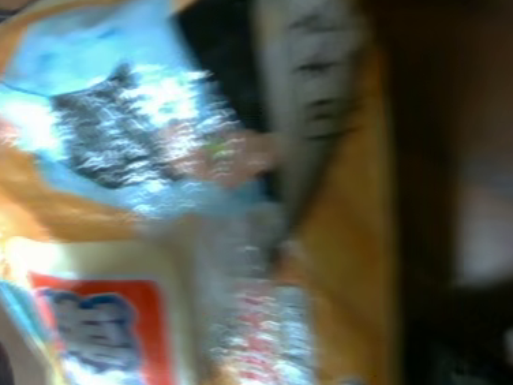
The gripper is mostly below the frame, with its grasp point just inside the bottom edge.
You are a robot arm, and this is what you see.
Q1. Should the gripper go up or down in the onboard camera view so it's aimed squarely at the wrapper @ (97,93)?
A1. Go up to aim at the wrapper @ (97,93).

Q2. Does the wrapper @ (97,93) lie left or right of the jaws?
A2. Easy: left.

